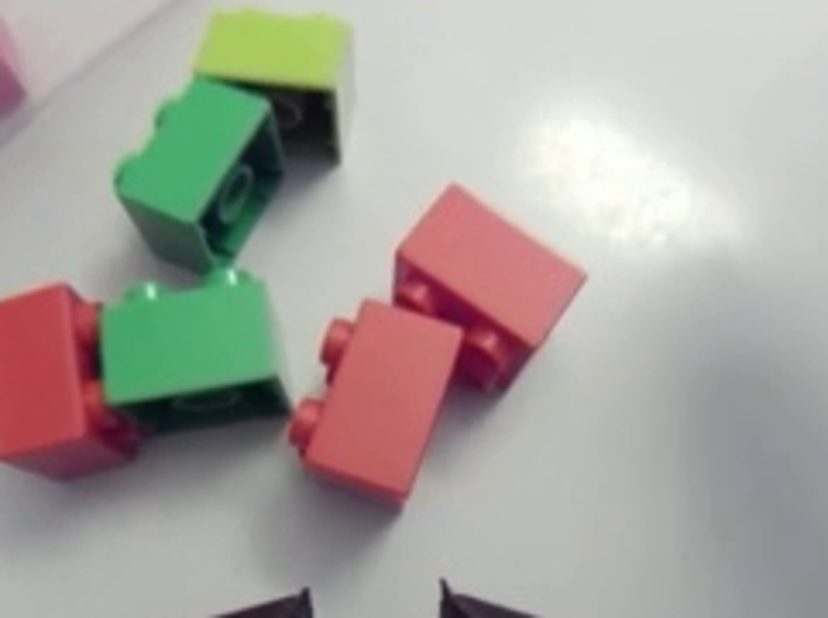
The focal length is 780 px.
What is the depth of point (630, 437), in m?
0.164
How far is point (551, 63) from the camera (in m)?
0.187
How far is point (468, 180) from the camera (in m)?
0.179
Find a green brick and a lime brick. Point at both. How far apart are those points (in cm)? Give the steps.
Green brick: pixel (187, 341), depth ≈ 13.7 cm
Lime brick: pixel (273, 53), depth ≈ 15.2 cm
Offset in the image plane ≈ 6.4 cm
Depth offset = 15.2 - 13.7 = 1.5 cm
Total distance = √(offset in the image plane² + depth offset²) = √(6.4² + 1.5²) = 6.6 cm
